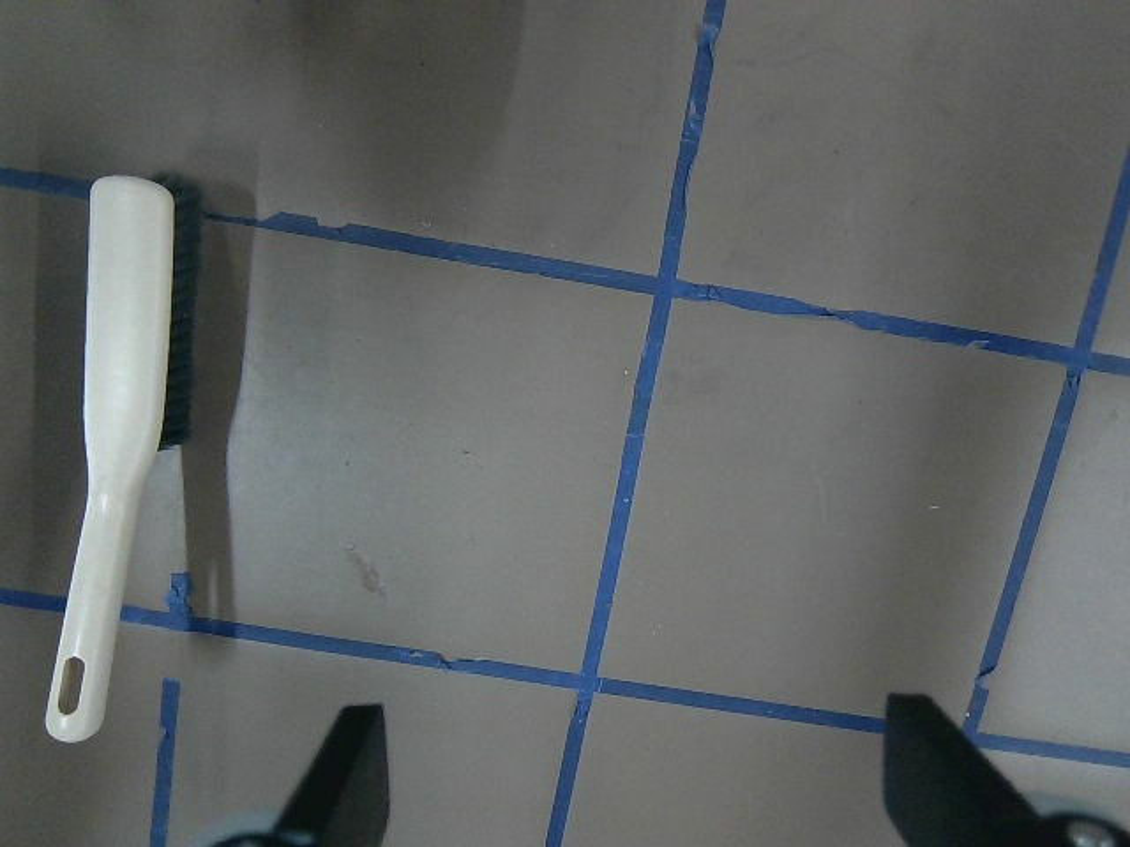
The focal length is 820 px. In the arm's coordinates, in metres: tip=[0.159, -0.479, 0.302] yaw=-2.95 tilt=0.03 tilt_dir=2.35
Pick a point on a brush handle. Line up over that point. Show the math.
Brush handle: pixel (131, 210)
Where the gripper would land: (583, 453)
Offset right in the picture ≈ -0.215 m
Offset up in the picture ≈ 0.131 m
Picture right, in the arm's axes = (cos(yaw), sin(yaw)) = (cos(-2.95), sin(-2.95)) = (-0.982, -0.190)
Picture up, in the arm's axes = (-sin(yaw), cos(yaw)) = (0.190, -0.982)
Move = offset right × picture right + offset up × picture up = -0.215 × (-0.982, -0.190) + 0.131 × (0.190, -0.982) = (0.236, -0.088) m
New position = tip + move = (0.159, -0.479) + (0.236, -0.088) = (0.395, -0.567) m
Distance to move = √(0.236² + (-0.088)²) = 0.252 m
Lined up to begin with (within 0.02 m)? 0.252 ≥ 0.02, so no
